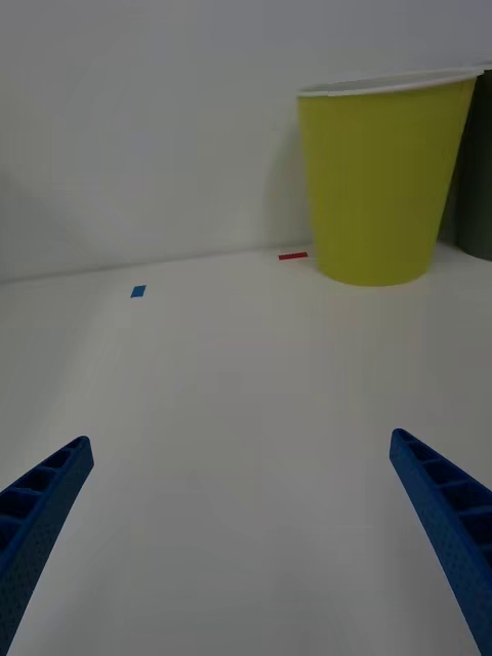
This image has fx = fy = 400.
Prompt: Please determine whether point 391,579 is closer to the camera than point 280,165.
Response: Yes

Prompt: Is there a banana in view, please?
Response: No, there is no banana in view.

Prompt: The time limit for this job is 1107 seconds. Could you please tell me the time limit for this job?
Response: 1107 seconds

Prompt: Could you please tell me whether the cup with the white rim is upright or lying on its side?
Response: Upright

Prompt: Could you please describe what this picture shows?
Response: A yellow-green cup with a white rim stands on a white surface beside a partly visible dark cup-like object, with small red and blue marks nearby and two blue gripper fingers in the foreground.

